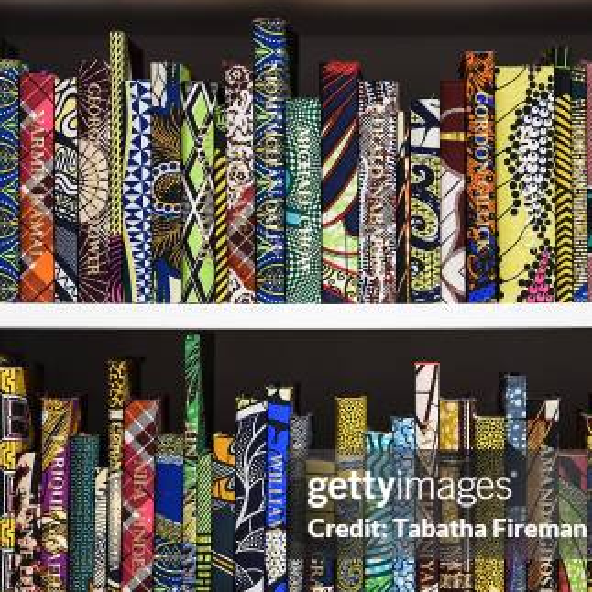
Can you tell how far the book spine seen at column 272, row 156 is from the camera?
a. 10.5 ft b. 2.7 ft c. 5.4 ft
c
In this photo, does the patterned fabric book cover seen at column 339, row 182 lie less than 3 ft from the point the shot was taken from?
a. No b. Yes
a
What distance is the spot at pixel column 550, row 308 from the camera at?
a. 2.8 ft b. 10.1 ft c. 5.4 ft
c
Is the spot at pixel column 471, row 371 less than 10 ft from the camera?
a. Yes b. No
a
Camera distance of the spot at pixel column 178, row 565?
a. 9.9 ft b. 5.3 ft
b
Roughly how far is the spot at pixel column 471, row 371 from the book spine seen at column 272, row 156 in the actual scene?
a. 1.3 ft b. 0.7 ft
a
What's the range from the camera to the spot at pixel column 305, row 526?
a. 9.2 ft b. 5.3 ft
b
